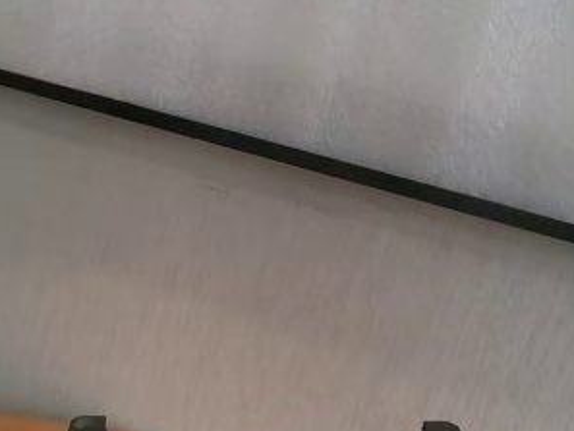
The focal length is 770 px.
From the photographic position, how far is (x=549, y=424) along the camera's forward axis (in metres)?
0.526

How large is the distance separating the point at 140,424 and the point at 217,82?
272mm

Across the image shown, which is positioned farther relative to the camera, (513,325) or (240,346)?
(240,346)

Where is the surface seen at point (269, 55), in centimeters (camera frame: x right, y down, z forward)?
(-1.2, -10.3, 49.4)

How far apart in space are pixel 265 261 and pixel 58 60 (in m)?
0.200

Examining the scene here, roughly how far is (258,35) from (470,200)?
169 millimetres

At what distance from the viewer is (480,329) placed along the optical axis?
20.61 inches

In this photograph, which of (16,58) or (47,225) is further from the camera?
(47,225)

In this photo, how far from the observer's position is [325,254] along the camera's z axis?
533mm

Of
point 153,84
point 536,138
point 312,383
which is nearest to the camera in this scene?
point 536,138

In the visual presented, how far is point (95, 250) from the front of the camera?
1.849 feet

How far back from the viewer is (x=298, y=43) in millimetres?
490

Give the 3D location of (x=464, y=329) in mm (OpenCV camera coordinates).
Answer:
(119, 77, 525)

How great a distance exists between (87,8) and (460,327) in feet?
1.083

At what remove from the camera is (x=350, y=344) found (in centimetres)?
54.2

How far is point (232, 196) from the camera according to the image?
1.762ft

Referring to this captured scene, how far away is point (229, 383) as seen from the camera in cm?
56.3

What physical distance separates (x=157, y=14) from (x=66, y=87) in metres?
0.081

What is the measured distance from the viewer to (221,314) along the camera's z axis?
0.555 meters

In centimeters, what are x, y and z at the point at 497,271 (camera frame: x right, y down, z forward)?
(13.7, 3.7, 51.5)

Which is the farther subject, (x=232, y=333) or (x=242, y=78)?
(x=232, y=333)

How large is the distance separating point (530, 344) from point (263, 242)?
0.190 m

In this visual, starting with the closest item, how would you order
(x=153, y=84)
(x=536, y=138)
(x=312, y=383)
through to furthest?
(x=536, y=138), (x=153, y=84), (x=312, y=383)
